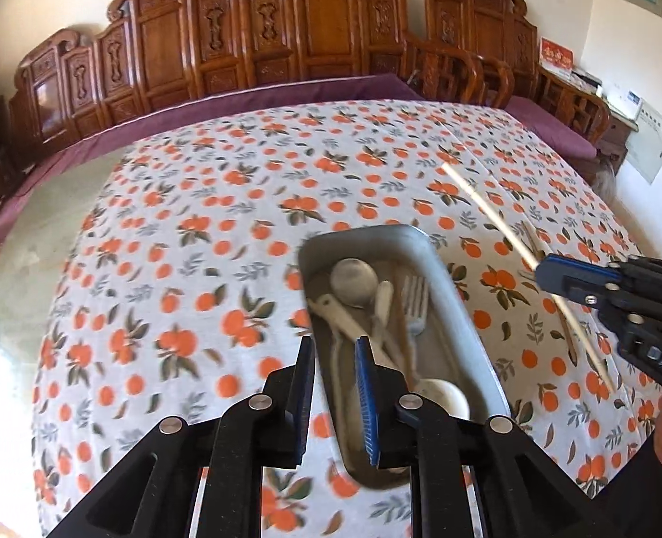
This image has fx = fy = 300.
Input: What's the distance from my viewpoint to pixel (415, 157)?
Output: Approximately 17.5 inches.
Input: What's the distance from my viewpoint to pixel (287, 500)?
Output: Approximately 6.7 inches.
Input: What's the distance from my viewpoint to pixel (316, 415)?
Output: Approximately 8.5 inches.
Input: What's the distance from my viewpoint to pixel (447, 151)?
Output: Approximately 18.2 inches.
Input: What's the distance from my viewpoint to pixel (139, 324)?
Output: Approximately 10.3 inches.
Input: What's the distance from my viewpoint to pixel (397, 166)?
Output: Approximately 16.7 inches.
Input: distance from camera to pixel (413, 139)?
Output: Close to 19.1 inches.
